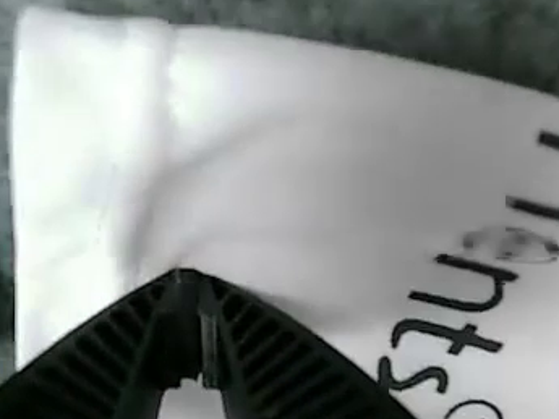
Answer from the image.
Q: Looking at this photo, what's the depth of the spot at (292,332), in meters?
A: It's 0.111 meters away.
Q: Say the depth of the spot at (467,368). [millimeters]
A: 136 millimeters.
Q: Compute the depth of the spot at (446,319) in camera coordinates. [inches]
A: About 5.2 inches.
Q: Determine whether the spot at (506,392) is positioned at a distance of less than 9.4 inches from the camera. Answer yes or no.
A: yes
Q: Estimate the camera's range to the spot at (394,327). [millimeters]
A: I'd say 133 millimeters.
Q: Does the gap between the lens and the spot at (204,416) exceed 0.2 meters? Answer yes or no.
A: no
